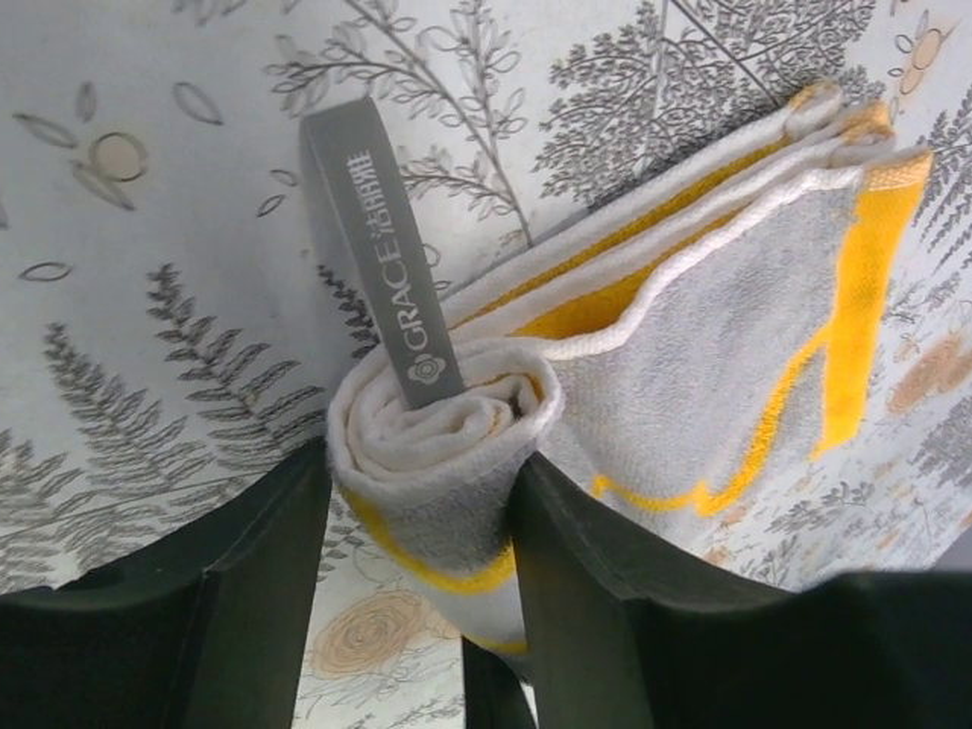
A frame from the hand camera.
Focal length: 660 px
The forward distance from the fingertips along the approach axis to the grey GRACE tag is 1.3 cm.
The forward distance from the fingertips along the approach axis to the beige towel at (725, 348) is 3.7 cm.
The horizontal offset in the image from the tool tip to the beige towel is 8.3 cm to the right.
The lateral shift required before the jaws line up with the grey GRACE tag is 0.6 cm to the left.
